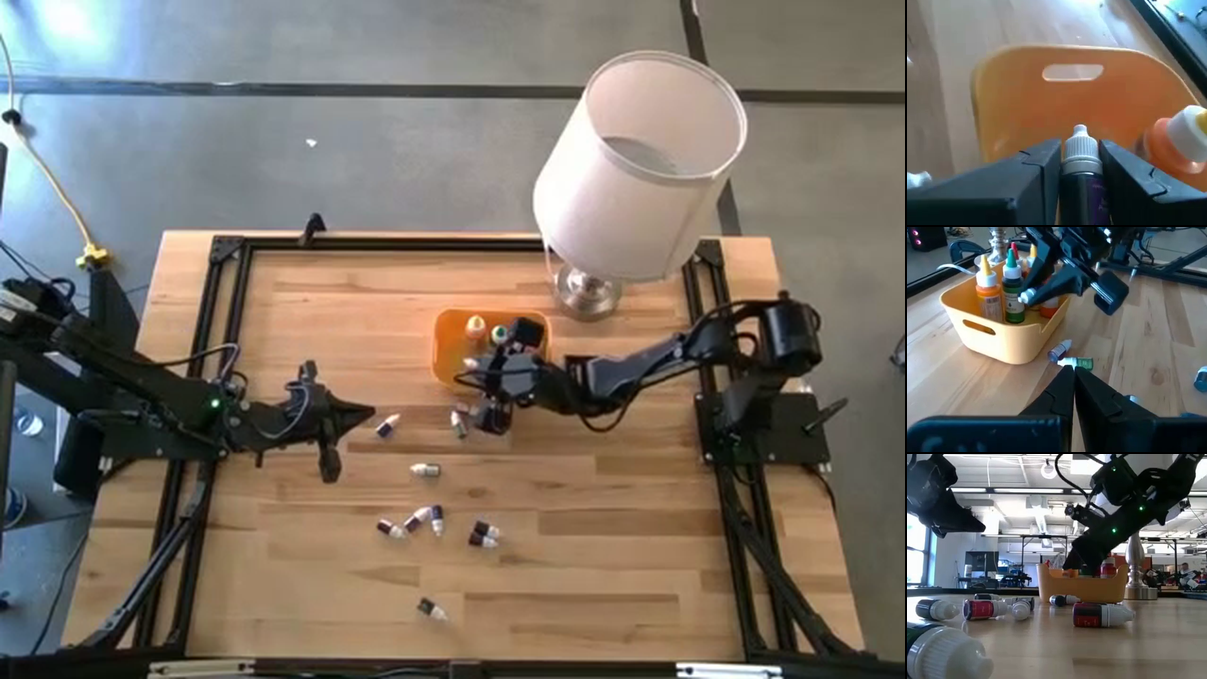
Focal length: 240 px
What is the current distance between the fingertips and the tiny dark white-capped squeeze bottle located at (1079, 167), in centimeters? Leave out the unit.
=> 2.2
